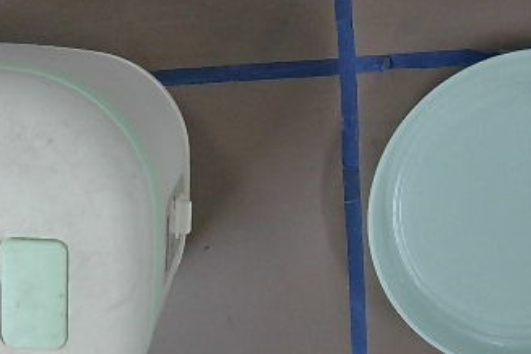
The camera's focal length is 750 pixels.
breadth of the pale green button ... 25 millimeters.
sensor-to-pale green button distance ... 286 millimeters.
